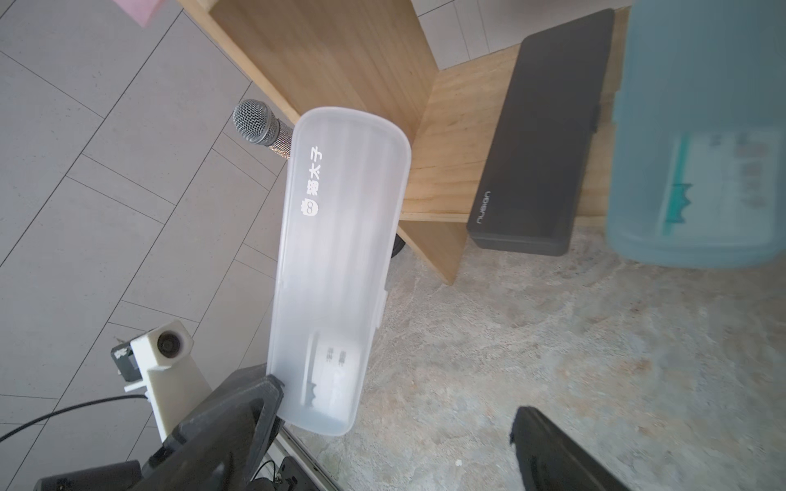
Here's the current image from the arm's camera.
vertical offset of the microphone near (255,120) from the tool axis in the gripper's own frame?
8.0 cm up

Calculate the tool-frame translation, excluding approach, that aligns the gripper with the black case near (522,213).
10.1 cm to the right, 2.7 cm up

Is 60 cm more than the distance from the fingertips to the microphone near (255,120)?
yes

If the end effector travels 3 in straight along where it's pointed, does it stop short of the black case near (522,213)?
yes

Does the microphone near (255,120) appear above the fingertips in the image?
yes

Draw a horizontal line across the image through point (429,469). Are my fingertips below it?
no

